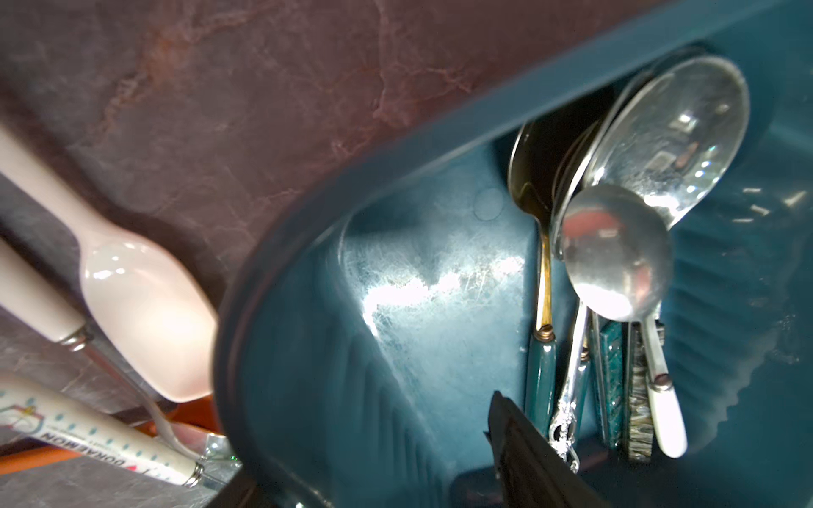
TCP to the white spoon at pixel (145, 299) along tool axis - 1.7 cm
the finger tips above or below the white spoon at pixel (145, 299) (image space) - Below
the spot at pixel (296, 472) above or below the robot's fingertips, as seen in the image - Below
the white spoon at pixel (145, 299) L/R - Left
